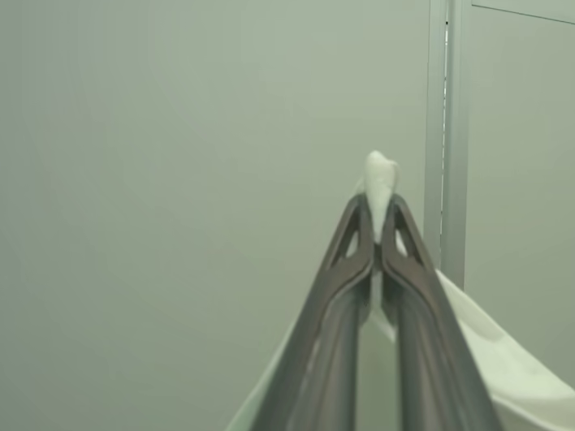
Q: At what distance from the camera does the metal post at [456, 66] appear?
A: Its depth is about 0.472m.
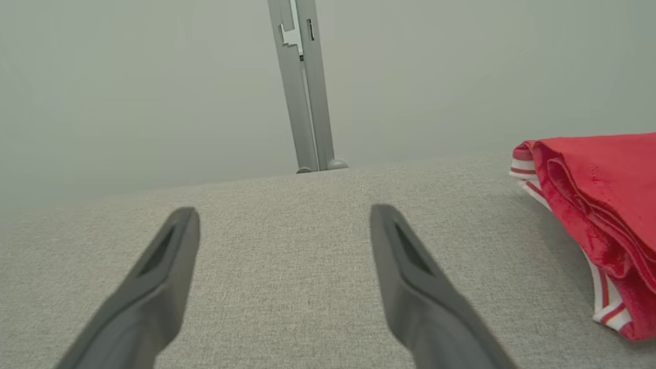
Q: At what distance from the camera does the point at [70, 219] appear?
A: Its depth is about 0.447m.
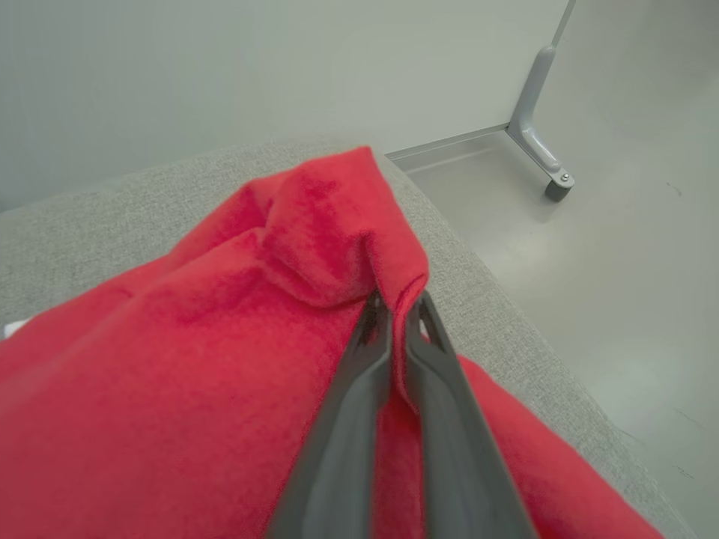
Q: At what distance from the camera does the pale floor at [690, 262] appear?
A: Its depth is about 0.713m.
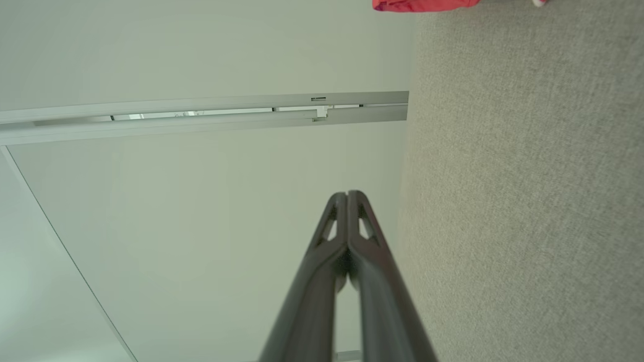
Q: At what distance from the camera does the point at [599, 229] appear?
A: Its depth is about 0.133m.
